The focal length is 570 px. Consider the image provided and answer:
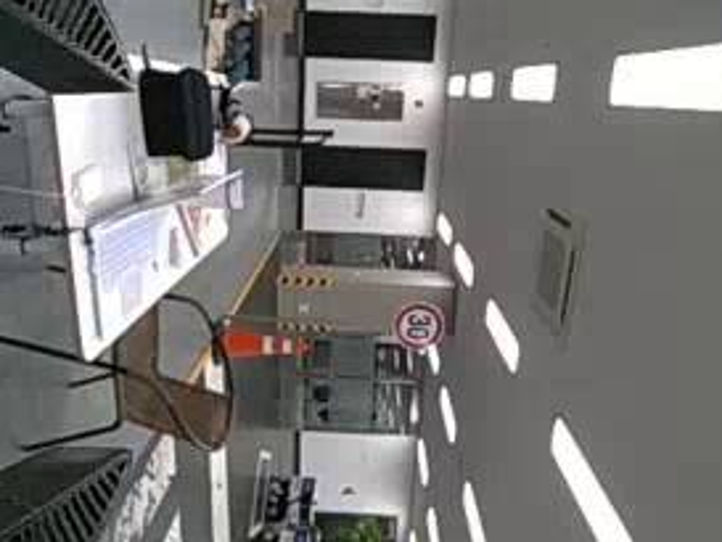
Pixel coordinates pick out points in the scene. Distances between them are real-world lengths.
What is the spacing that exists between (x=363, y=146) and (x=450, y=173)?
5.384 ft

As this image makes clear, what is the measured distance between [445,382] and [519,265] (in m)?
3.958

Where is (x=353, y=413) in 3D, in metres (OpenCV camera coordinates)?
(-0.154, 2.696, 10.802)

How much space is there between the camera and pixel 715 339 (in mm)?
2429

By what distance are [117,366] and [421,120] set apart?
8499 mm

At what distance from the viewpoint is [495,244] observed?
6.205m

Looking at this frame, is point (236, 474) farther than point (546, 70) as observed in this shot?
Yes

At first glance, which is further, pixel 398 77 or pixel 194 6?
pixel 398 77

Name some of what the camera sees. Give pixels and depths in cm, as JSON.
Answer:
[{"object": "orange cone", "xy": [244, 342], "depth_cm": 496.0}]

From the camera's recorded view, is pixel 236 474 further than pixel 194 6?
Yes

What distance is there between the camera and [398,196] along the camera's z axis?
1018.4 cm

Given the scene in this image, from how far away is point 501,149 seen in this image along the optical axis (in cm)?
613.8

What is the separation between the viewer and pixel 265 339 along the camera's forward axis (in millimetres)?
4990

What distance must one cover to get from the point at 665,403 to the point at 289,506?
265.25 inches

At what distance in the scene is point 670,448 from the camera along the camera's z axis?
2.725 meters

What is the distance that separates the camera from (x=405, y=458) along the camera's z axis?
10250 millimetres

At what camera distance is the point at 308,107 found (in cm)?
957.7

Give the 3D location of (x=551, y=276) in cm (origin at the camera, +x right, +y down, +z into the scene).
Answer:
(143.5, 4.0, 434.6)
